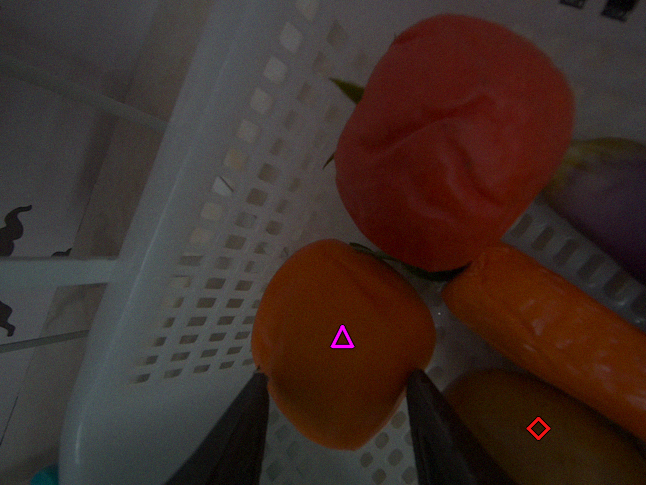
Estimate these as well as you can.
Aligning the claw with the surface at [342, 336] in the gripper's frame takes 0 centimeters right and 2 centimeters up.
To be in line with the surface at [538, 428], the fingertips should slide 6 centimeters right.
